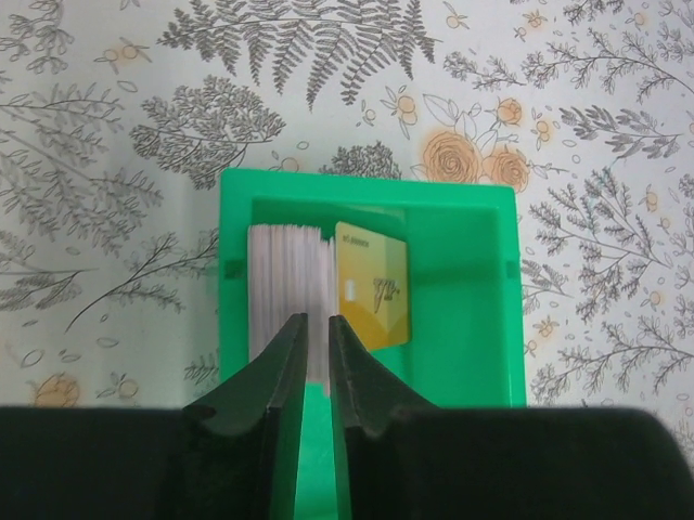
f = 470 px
end effector approach distance the green bin at (373, 184): 53 millimetres
fingertip-to-green bin at (373, 184) lateral offset: right 20 millimetres
the yellow card at (373, 286) from gripper fingertips: 69 millimetres
